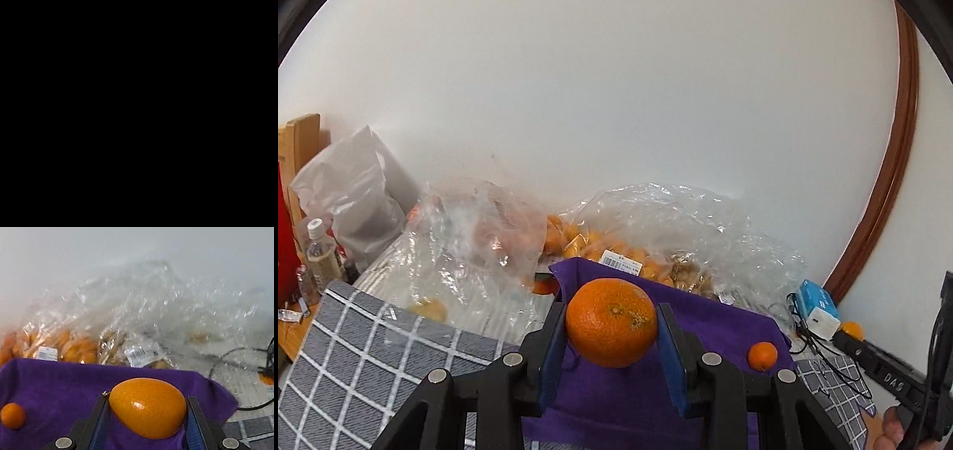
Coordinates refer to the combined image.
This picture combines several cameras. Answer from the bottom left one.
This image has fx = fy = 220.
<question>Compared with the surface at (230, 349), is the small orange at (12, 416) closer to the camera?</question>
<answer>Yes.</answer>
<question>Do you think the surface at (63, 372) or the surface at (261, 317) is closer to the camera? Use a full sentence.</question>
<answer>The surface at (63, 372) and the surface at (261, 317) differ in depth, and the closer of them is the surface at (63, 372).</answer>
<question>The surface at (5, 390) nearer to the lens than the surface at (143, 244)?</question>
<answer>Yes.</answer>
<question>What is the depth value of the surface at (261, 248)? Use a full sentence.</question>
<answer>From the lens, the surface at (261, 248) is about 0.338 m away.</answer>
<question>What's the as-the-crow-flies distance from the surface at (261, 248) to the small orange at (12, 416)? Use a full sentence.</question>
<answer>The surface at (261, 248) and the small orange at (12, 416) sit about 0.498 m from each other.</answer>
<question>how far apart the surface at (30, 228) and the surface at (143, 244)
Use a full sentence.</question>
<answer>The Euclidean distance from the surface at (30, 228) to the surface at (143, 244) measures 0.234 m.</answer>
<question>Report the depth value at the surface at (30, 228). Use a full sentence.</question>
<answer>The distance from the camera to the surface at (30, 228) is 0.363 m.</answer>
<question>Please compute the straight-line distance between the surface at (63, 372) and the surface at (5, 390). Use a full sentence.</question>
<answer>Going straight from the surface at (63, 372) to the surface at (5, 390) covers 0.114 m.</answer>
